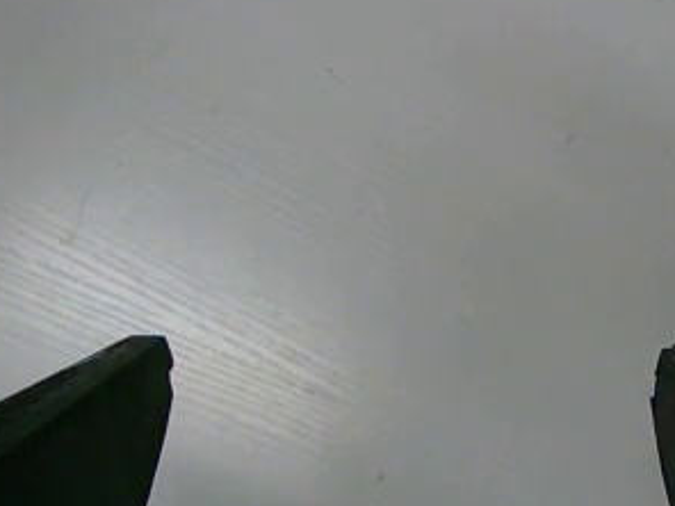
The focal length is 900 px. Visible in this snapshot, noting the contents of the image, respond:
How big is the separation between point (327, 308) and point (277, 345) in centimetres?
2.7

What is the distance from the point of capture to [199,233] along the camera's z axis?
0.394 meters

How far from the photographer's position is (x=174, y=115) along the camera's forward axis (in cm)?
40.3

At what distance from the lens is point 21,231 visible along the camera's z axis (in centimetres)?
38.7

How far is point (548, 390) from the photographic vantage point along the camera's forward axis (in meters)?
0.396

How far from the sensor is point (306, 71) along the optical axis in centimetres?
41.4

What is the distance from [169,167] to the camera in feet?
1.307

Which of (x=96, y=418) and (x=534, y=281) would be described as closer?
(x=96, y=418)

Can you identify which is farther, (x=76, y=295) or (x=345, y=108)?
(x=345, y=108)

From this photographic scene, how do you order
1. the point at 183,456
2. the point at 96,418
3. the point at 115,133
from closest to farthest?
the point at 96,418 → the point at 183,456 → the point at 115,133

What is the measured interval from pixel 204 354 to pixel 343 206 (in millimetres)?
88

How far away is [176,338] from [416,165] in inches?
5.14

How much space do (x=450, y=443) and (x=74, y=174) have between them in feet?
0.647

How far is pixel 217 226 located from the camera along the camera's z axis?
1.296ft

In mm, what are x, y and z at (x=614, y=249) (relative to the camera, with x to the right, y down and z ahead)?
(131, -2, 413)

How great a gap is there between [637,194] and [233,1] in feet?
0.687

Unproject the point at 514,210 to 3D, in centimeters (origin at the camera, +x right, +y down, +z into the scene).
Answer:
(8.2, -2.0, 41.1)

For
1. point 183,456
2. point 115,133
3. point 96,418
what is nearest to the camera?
point 96,418

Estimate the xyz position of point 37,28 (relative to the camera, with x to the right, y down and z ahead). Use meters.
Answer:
(-0.128, -0.097, 0.405)

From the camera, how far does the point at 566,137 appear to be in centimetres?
42.1

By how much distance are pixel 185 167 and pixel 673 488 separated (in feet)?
0.990

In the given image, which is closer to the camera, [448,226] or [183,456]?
[183,456]

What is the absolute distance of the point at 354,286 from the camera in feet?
1.299
